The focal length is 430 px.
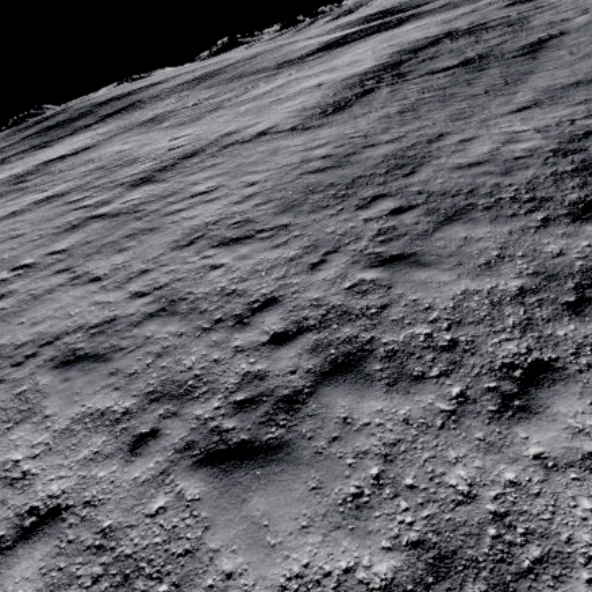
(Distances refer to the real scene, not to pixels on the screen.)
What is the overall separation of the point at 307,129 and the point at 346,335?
1307cm

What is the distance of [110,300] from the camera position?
9372mm

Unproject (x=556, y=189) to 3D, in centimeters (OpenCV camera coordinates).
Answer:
(487, -202, 801)

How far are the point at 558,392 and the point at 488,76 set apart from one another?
1522 cm

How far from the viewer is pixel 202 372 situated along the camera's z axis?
6562 millimetres

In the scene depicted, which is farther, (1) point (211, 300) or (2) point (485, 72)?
(2) point (485, 72)

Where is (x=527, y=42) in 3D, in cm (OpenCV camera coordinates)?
(1008, -1106, 1783)

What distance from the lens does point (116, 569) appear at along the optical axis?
4550 mm

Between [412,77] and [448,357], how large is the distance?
57.6 feet

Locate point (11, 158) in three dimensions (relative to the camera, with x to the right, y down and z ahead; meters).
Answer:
(-33.31, -16.16, 48.36)

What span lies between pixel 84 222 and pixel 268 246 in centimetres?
953

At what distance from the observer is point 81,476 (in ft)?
18.4

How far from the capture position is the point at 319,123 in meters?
17.2

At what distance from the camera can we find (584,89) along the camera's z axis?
39.4ft

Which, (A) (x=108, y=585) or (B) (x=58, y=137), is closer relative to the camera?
(A) (x=108, y=585)

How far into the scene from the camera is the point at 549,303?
18.9ft

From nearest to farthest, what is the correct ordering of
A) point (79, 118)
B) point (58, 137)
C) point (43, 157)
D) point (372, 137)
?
point (372, 137) < point (43, 157) < point (58, 137) < point (79, 118)

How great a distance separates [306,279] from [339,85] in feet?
59.4

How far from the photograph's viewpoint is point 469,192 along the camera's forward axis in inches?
347

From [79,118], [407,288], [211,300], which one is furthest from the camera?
[79,118]

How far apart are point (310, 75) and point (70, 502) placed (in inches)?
1162

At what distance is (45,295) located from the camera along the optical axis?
10667 millimetres

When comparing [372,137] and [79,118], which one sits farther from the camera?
[79,118]
